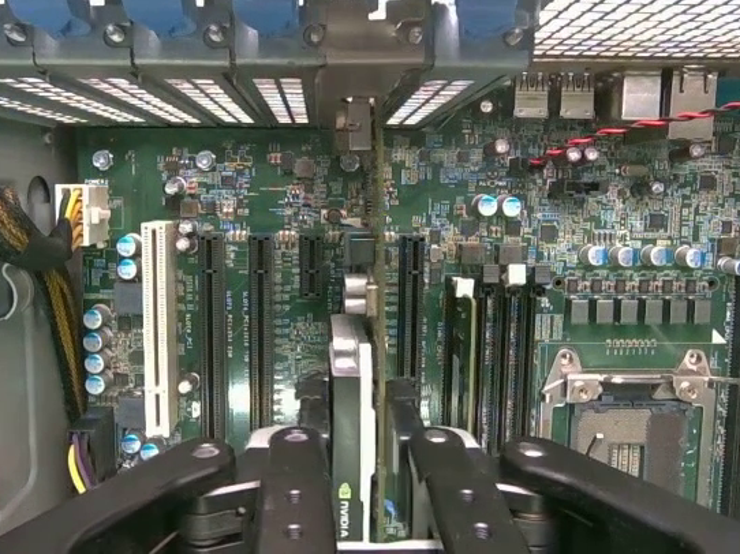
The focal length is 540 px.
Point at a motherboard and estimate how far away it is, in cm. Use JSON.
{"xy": [563, 268], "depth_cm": 22.4}
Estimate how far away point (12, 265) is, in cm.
17.4
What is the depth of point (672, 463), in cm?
23.0
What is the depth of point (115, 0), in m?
0.107
